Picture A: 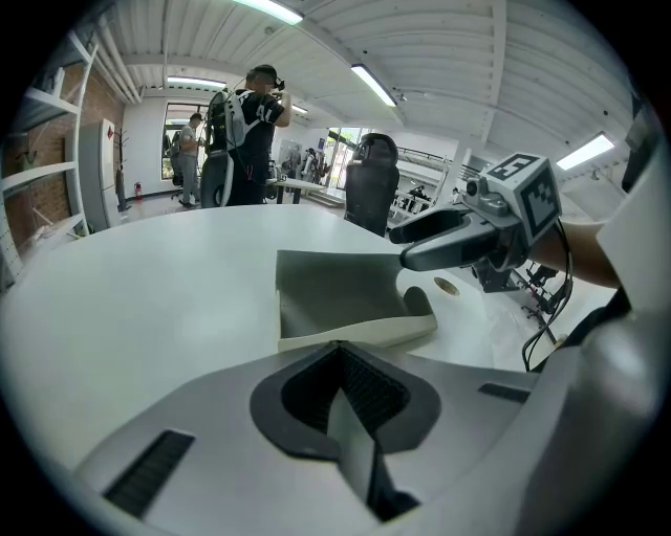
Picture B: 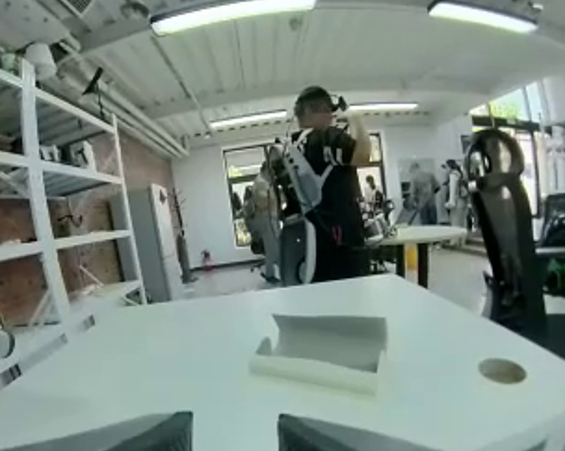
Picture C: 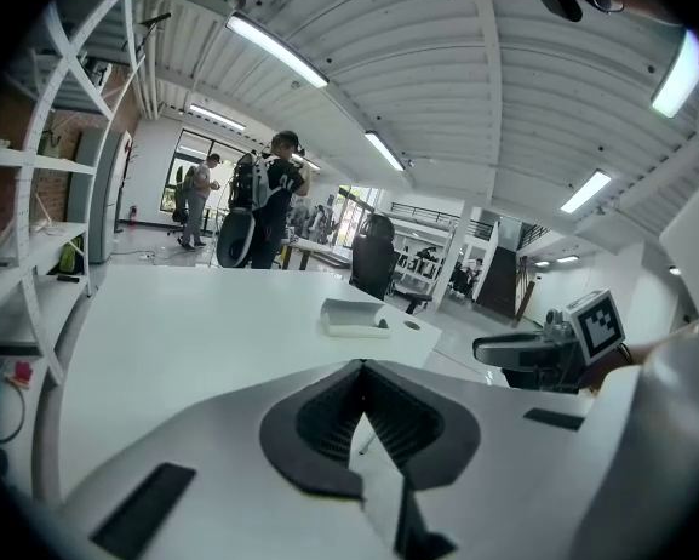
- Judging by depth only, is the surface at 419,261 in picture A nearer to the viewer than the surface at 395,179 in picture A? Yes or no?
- Yes.
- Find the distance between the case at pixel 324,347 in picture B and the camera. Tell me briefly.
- 355mm.
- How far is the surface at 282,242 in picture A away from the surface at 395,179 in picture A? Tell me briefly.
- Roughly 611mm in a straight line.
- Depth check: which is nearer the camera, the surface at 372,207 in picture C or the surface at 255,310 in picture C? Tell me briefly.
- Looks like the surface at 255,310 in picture C.
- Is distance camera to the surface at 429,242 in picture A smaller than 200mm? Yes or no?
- Yes.
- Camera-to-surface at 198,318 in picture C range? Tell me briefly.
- 276mm or so.
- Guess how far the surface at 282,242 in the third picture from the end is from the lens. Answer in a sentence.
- I'd say 265mm.
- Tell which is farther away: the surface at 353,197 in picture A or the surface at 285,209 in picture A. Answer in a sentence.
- The surface at 353,197 in picture A is the farther one.
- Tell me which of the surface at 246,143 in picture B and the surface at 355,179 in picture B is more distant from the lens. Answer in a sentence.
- I'd go with the surface at 246,143 in picture B.
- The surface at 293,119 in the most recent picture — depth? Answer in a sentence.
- Its depth is about 2640mm.
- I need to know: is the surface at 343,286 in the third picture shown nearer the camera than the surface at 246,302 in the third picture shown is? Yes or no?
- No.
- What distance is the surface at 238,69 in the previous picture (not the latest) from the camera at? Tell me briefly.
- Maybe 3381mm.
